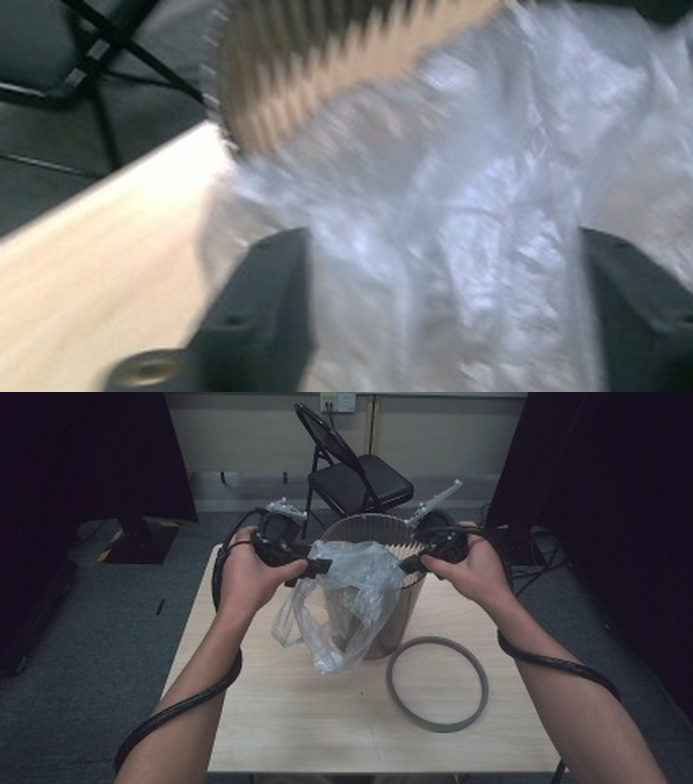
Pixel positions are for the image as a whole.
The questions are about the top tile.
From where the picture was taken, the surface at (x=447, y=14) is about 27.7 centimeters away.
Of the surface at (x=666, y=14) and the surface at (x=121, y=235), the lower depth value goes to the surface at (x=666, y=14).
Looking at the surface at (x=152, y=252) and the surface at (x=75, y=16), what sits nearer the lens is the surface at (x=152, y=252).
Seen from the camera, the surface at (x=136, y=98) lies at a depth of 150.0 centimeters.
The distance from the camera to the surface at (x=141, y=65) is 160.0 centimeters.
Straight-line distance, the surface at (x=152, y=252) to the surface at (x=75, y=16): 61.1 centimeters.
The surface at (x=121, y=235) lies at a distance from the surface at (x=136, y=98) of about 115.0 centimeters.
